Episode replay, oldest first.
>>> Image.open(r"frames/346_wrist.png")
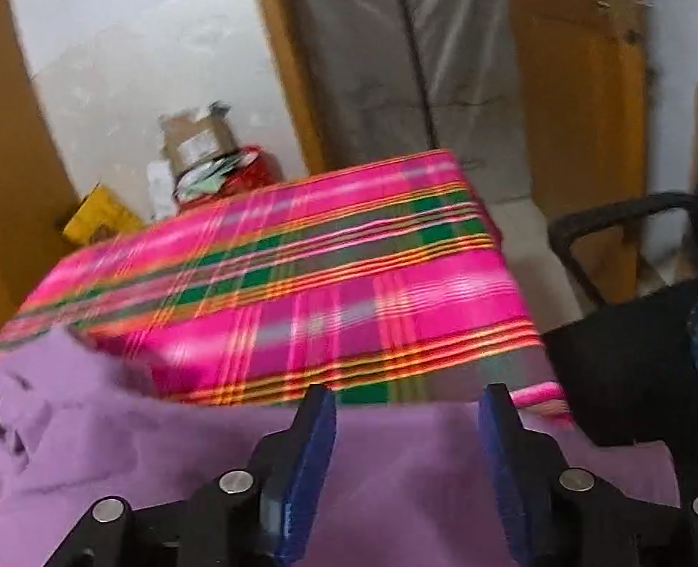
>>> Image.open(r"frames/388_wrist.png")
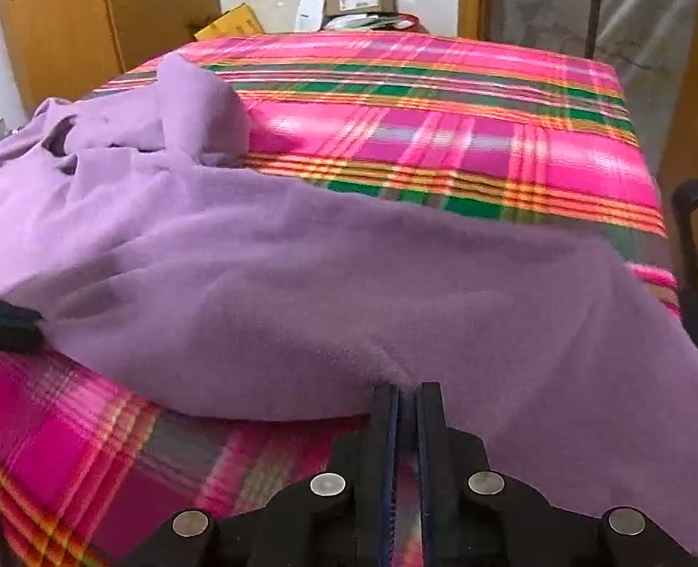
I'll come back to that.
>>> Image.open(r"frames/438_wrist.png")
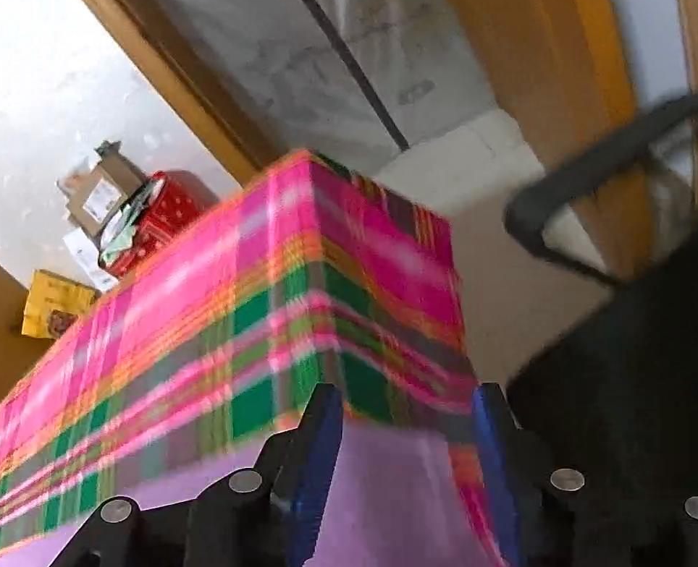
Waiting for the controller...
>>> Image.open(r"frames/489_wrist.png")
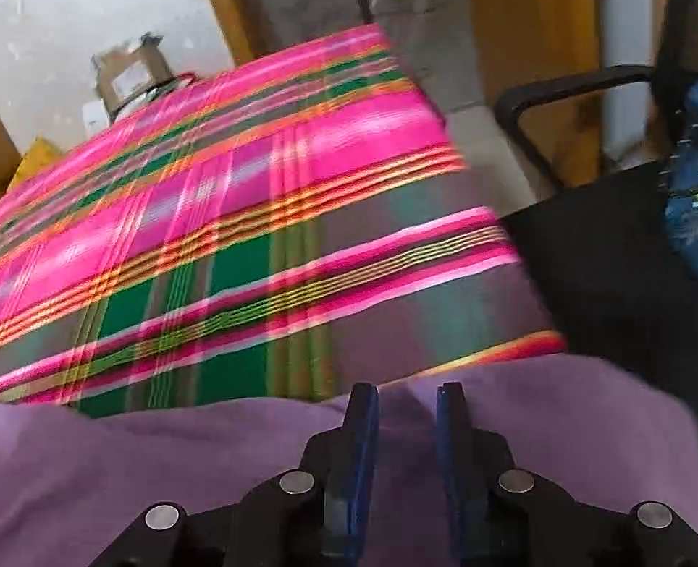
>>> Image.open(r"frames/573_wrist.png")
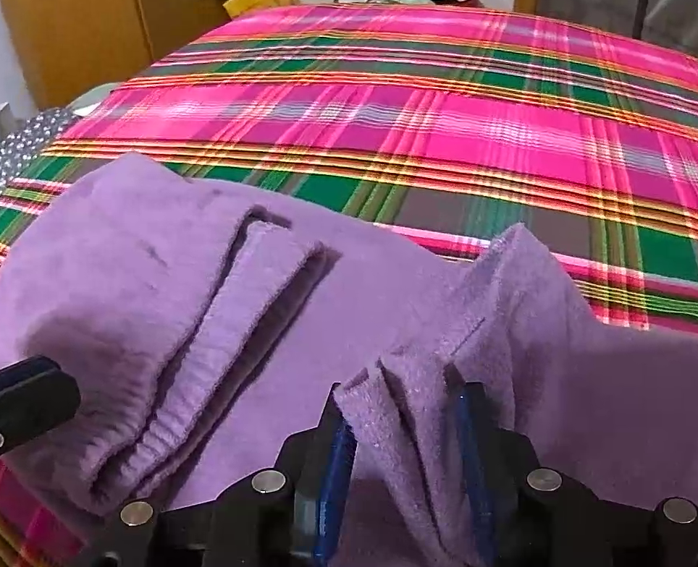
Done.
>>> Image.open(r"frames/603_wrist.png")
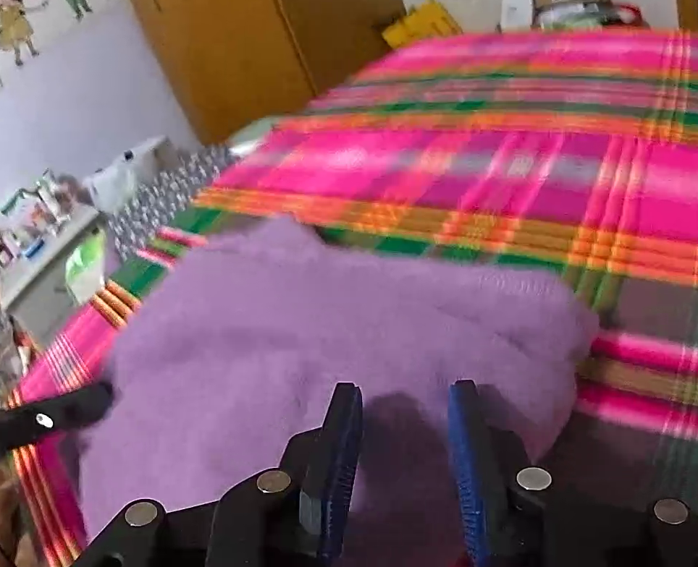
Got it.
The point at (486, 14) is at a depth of 48.6 inches.
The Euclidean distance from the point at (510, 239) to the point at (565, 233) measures 1.2 inches.
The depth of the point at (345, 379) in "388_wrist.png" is 6.3 inches.
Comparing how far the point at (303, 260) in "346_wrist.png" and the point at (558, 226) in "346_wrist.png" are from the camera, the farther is the point at (558, 226) in "346_wrist.png".
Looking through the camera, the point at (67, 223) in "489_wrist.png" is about 14.7 inches away.
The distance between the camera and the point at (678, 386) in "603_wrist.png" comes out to 5.1 inches.
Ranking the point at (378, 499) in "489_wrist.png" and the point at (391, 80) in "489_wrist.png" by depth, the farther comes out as the point at (391, 80) in "489_wrist.png".
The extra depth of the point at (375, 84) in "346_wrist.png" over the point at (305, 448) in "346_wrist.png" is 58.7 inches.
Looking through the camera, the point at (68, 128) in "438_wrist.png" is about 41.8 inches away.
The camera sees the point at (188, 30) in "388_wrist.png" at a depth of 55.0 inches.
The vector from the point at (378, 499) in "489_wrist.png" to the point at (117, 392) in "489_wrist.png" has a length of 5.7 inches.
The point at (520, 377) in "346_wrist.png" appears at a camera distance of 10.5 inches.
